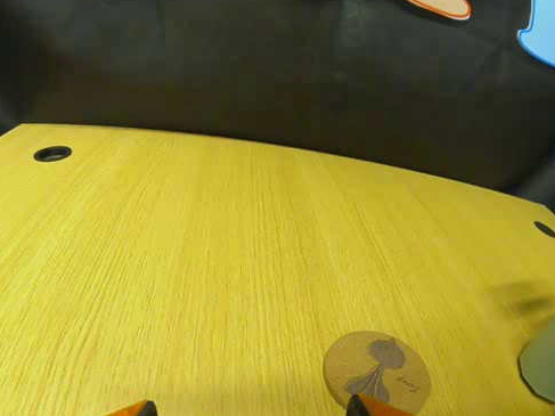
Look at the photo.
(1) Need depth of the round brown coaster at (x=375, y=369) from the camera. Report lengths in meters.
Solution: 0.219 m.
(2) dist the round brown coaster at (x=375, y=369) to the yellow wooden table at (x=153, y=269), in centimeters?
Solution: 18.6 cm.
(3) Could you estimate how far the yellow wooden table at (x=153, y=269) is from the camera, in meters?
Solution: 0.267 m.
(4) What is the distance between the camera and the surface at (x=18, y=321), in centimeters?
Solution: 18.7 cm.
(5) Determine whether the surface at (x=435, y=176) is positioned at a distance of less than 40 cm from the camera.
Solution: No.
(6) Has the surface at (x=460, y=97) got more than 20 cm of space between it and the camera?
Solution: Yes.
